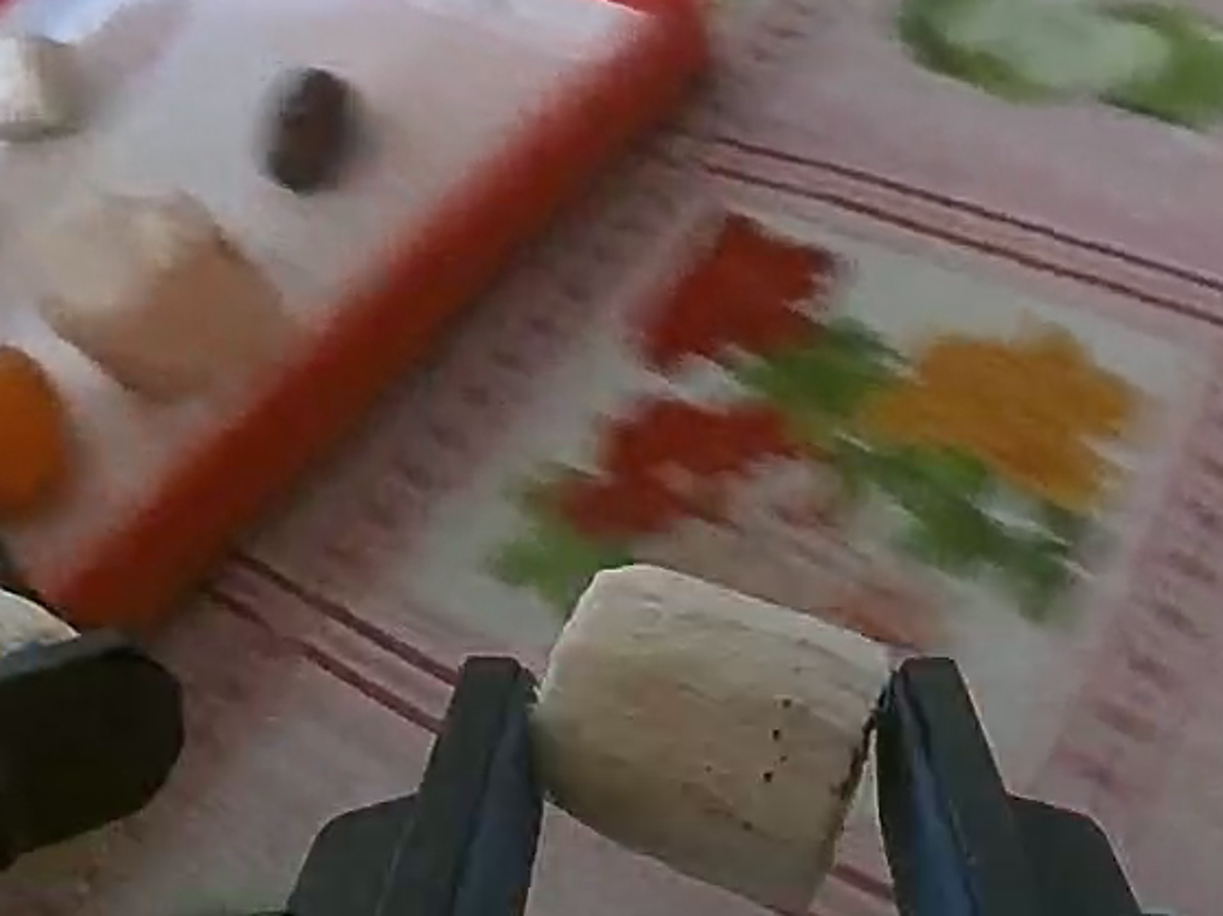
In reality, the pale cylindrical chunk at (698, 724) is 2.8 cm wide.
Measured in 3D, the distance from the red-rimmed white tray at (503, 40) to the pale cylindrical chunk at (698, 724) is 22.2 cm.
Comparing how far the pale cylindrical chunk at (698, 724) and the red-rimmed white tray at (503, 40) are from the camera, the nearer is the pale cylindrical chunk.
